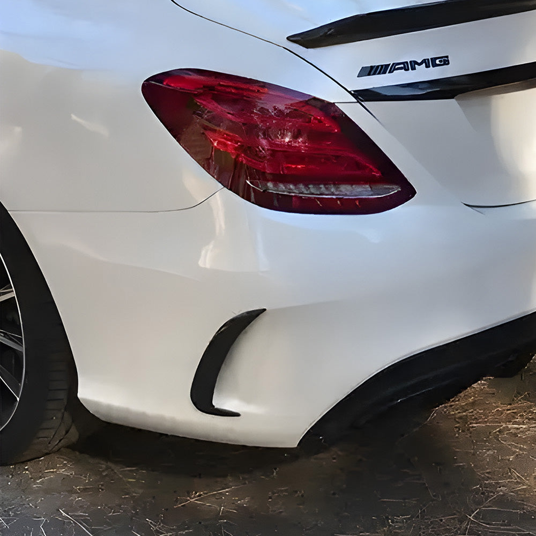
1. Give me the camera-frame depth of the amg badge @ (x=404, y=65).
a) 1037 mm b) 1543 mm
b
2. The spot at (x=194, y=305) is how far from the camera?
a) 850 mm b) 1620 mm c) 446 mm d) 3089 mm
b
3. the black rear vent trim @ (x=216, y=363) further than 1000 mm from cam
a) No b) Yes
b
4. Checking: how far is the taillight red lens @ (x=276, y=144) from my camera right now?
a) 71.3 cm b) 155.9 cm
b
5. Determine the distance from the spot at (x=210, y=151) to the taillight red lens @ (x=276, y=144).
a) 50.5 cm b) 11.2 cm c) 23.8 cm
b
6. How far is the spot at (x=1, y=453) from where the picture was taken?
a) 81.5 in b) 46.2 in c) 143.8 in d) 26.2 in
a
